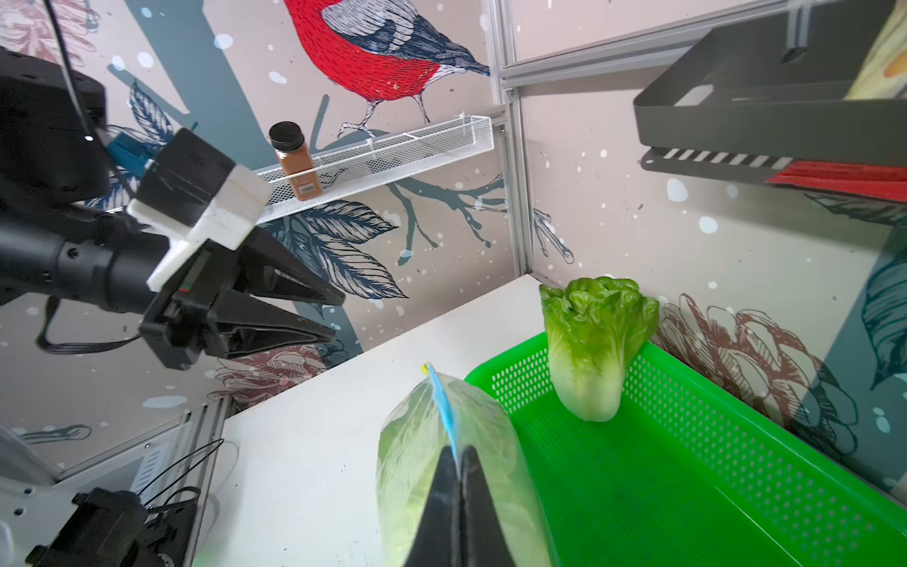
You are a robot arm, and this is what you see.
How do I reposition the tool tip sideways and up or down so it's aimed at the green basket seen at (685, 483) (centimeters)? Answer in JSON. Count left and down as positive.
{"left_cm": -26.3, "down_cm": 27.0}
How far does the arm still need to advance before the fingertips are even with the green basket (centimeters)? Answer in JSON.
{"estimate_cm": 16.9}
